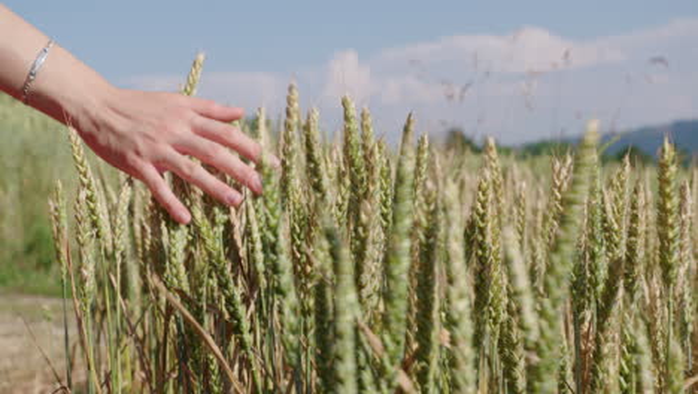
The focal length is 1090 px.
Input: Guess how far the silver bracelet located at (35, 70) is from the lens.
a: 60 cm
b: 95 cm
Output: b
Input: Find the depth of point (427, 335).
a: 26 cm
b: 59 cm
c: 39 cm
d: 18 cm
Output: b
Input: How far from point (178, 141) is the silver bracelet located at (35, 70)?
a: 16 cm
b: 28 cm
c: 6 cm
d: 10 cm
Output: a
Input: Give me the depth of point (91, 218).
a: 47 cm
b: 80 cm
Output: b
